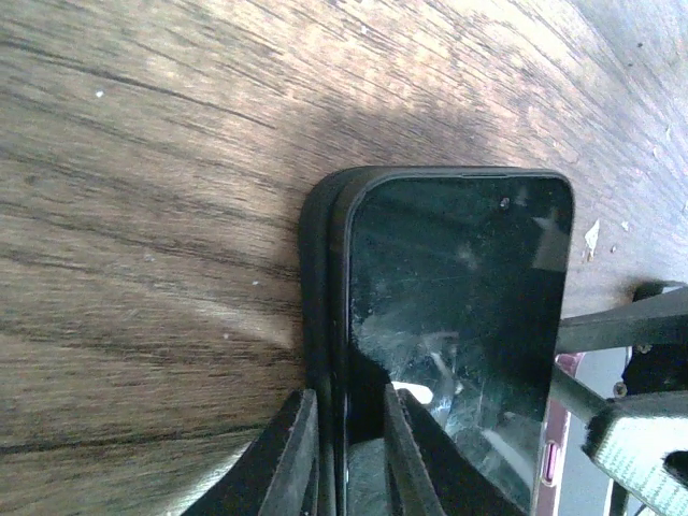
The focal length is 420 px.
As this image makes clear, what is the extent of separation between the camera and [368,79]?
102 mm

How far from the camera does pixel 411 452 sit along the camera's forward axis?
64 millimetres

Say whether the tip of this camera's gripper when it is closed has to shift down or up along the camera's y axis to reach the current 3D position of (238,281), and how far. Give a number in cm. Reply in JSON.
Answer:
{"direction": "up", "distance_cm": 3.1}

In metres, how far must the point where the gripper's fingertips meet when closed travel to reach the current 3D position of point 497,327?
0.04

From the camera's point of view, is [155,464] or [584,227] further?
[584,227]

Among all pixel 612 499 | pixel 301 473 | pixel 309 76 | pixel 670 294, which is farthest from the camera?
pixel 612 499

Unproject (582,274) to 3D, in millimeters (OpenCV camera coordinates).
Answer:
(110, 6, 197)

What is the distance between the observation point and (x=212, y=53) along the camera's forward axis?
78 mm

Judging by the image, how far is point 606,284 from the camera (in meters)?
0.22

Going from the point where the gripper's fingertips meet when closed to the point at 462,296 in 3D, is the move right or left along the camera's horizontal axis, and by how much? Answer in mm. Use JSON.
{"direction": "right", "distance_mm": 26}

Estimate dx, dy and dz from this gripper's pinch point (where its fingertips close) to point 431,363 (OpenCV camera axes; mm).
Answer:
(19, -11, 3)

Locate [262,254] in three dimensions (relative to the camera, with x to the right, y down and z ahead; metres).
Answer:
(-0.018, -0.002, 0.090)

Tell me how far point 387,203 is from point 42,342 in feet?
0.21

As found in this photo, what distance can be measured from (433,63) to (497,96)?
0.03 m

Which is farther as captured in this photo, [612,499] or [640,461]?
[612,499]

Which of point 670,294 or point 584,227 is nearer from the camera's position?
point 670,294

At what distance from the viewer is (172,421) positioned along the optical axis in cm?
8.2

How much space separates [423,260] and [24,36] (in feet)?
0.25

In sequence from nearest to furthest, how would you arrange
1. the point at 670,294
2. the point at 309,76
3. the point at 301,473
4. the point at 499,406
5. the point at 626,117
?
the point at 301,473, the point at 309,76, the point at 499,406, the point at 670,294, the point at 626,117

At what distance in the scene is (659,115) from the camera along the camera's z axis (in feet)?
0.78

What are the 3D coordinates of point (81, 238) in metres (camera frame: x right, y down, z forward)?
(-0.044, -0.004, 0.069)

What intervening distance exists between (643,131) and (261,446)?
25.4 centimetres

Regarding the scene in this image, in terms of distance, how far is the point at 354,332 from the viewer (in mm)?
86

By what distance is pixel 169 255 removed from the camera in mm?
78

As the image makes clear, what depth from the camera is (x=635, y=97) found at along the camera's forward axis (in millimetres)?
212

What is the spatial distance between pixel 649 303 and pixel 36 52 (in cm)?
18.2

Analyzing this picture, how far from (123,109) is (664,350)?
0.598ft
